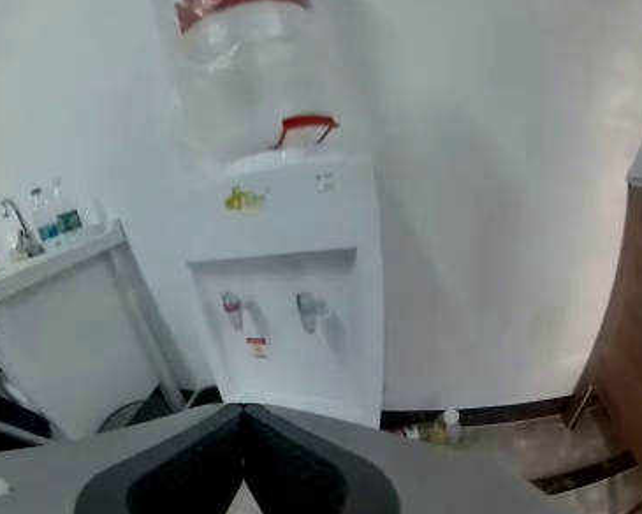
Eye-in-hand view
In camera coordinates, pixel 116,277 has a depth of 66 cm.
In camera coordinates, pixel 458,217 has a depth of 56 cm.
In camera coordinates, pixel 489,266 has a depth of 59 cm.
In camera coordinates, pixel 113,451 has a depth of 5 cm.
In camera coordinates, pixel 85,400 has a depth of 49 cm.
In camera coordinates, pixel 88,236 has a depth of 55 cm.
